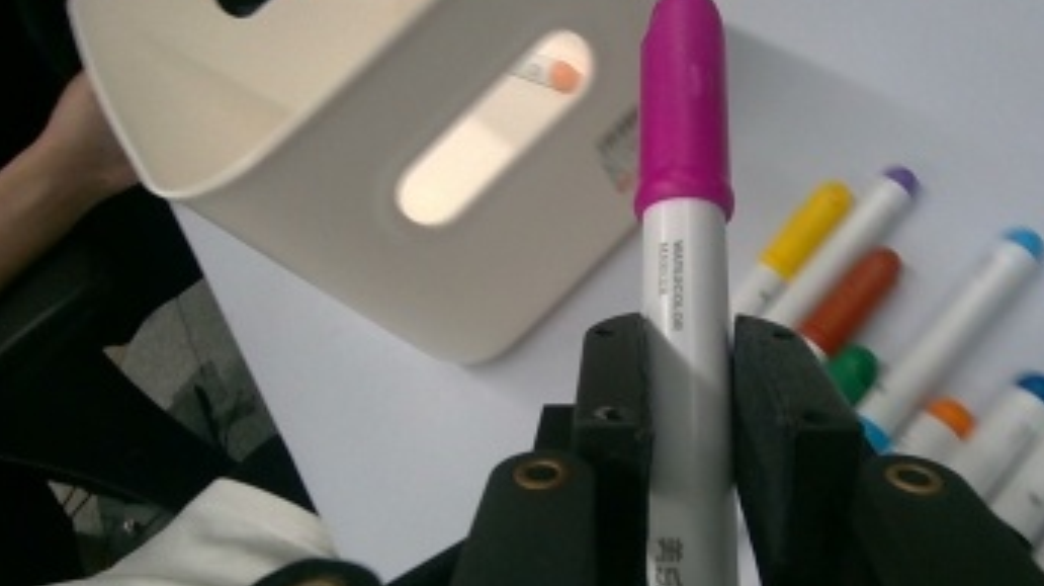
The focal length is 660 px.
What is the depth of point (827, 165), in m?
0.285
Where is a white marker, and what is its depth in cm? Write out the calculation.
Pixel: (1012, 262)
Endpoints: (873, 422), (1036, 234)
Size in the image = √((1036 − 873)² + (422 − 234)²) = 249 px
Physical size ≈ 8.7 cm
Distance = focal length × physical size / size in the image = 660 × 8.7 / 249 = 23.1 cm
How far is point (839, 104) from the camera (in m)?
0.297
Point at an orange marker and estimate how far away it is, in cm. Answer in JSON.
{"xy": [866, 283], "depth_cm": 24.0}
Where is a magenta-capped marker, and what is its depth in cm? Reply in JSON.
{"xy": [681, 50], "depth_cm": 13.6}
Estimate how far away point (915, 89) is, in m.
0.285
